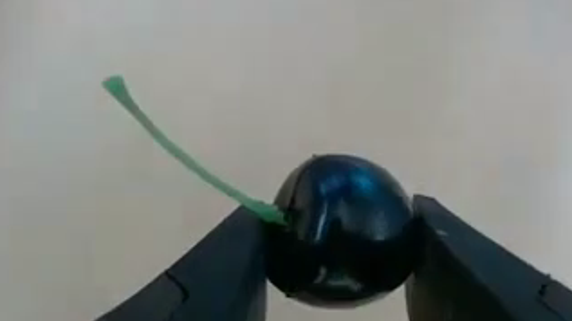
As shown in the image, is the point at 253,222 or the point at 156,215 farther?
the point at 156,215

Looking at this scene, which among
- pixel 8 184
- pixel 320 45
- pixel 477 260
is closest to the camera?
pixel 477 260

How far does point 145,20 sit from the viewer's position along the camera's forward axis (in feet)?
0.566

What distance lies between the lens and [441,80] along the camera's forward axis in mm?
200

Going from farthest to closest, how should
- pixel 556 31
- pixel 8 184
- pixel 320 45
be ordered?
pixel 556 31 > pixel 320 45 > pixel 8 184

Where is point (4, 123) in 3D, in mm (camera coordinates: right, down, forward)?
(-80, -11, 163)

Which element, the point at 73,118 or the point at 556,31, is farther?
the point at 556,31

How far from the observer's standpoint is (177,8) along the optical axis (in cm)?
17.5

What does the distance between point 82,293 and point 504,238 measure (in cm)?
14.1

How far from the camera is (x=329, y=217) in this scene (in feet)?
0.285

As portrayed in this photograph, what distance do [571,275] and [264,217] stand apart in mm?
166

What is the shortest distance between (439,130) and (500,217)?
0.039 meters

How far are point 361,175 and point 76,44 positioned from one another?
11.2cm

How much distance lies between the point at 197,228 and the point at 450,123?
0.303 ft

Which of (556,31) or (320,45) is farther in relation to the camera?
(556,31)

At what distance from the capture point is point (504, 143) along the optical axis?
0.207 meters

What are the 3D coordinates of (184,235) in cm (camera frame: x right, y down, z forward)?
(-3.1, 2.2, 17.8)

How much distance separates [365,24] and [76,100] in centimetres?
9.5

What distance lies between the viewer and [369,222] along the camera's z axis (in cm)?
8.7

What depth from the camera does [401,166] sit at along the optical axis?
0.646 feet

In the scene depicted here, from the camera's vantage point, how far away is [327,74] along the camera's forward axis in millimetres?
189

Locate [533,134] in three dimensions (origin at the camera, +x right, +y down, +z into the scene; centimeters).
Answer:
(8.8, -1.0, 21.0)

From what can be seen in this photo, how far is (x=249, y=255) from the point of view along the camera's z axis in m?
0.083
